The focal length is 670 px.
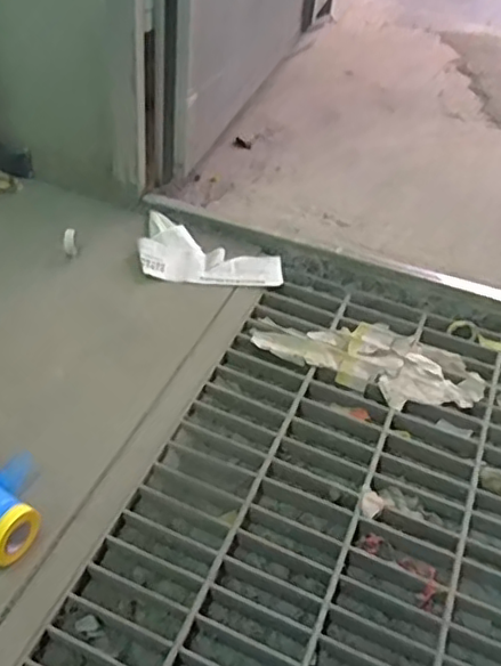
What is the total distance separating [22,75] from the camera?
3.652 feet

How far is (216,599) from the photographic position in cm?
72.8

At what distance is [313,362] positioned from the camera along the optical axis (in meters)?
0.990

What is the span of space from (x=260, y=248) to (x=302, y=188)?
0.326 m

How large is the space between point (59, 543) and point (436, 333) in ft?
2.125

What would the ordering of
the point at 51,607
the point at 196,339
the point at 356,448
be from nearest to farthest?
the point at 51,607
the point at 356,448
the point at 196,339

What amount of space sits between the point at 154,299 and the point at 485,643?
0.643 meters

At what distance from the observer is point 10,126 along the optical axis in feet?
3.857

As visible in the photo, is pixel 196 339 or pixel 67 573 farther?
pixel 196 339

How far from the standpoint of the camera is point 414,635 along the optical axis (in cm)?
72.9

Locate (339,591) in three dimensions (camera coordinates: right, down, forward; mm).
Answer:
(99, 292, 752)

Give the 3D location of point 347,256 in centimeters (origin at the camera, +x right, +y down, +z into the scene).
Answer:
(15.6, -12.4, 112.9)

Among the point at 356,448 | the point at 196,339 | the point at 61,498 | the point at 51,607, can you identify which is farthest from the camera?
the point at 196,339

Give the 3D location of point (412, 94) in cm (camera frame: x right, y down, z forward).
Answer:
(45.5, -67.6, 200.2)

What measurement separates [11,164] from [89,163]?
153mm

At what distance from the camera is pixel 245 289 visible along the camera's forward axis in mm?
1089

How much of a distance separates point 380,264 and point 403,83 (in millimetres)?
1149

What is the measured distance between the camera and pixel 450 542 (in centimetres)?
80.5

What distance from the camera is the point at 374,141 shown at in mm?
1731

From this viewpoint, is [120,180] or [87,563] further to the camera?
[120,180]

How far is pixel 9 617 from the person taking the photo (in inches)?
26.15

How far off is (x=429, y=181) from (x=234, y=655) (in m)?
1.066
